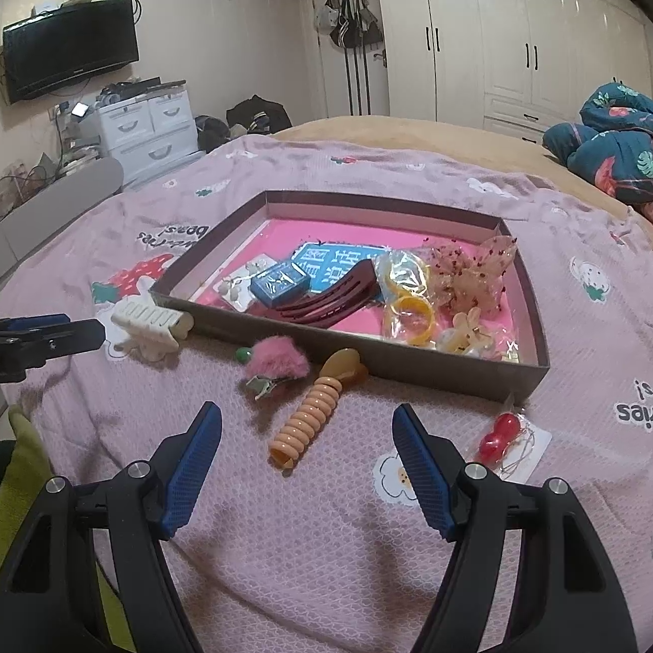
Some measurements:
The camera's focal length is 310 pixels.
Which of the sheer speckled bow or the pink fluffy clip located at (x=277, y=364) is the shorter distance from the camera?
(A) the pink fluffy clip (B) the sheer speckled bow

(A)

What's the range from the camera to the blue card?
(A) 0.615 metres (B) 0.298 metres (C) 0.145 metres

(B)

Which lies at a shorter distance from the camera: the shallow tray or the dark red clip located at (x=335, y=304)?
(A) the shallow tray (B) the dark red clip

(A)

From this photo, how wide is the small blue box?
(A) 0.085 metres (B) 0.045 metres (C) 0.024 metres

(B)

Tell me the distance between the sheer speckled bow located at (x=470, y=277) and the pink fluffy clip located at (x=277, y=364).
(A) 0.067 metres (B) 0.103 metres (C) 0.159 metres (D) 0.044 metres

(C)

